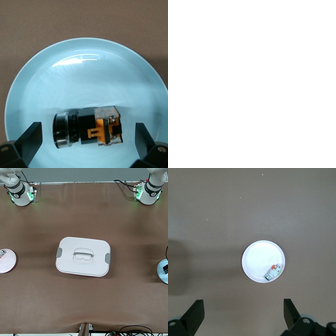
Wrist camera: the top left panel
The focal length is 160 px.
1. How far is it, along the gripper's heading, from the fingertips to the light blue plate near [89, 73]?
The light blue plate near [89, 73] is 2.1 cm ahead.
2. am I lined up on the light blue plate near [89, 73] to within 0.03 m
No.
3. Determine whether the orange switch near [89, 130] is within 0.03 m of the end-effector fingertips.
Yes.
